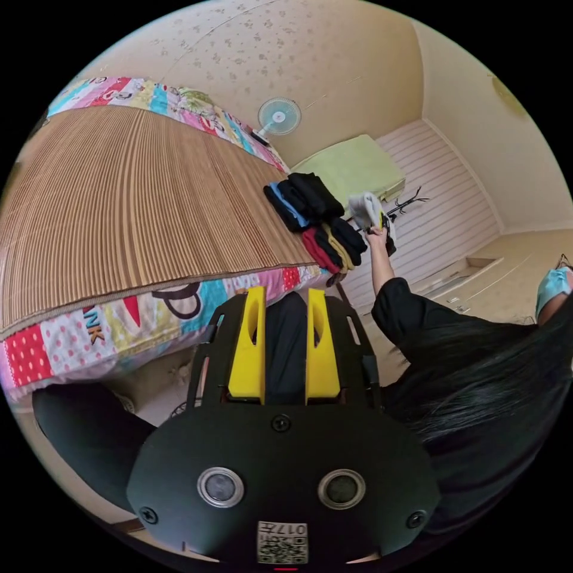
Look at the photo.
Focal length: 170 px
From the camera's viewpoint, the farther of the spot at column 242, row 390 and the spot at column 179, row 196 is the spot at column 179, row 196.
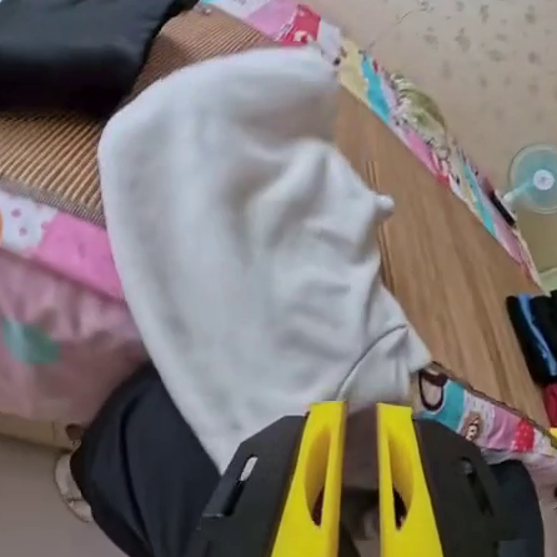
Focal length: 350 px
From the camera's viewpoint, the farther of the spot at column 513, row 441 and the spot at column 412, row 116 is the spot at column 412, row 116.
